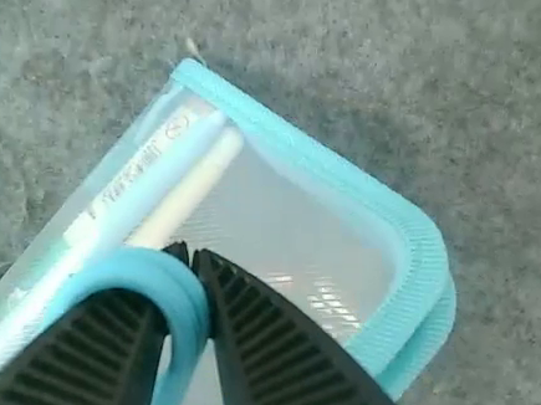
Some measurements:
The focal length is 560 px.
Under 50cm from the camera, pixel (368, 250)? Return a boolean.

True

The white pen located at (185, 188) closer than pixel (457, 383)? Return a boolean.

True

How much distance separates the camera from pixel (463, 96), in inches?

9.1in.

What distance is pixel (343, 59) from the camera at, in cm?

22.1cm.

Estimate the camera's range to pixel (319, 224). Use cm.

22.1cm.

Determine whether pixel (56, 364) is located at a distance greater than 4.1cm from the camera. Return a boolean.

True

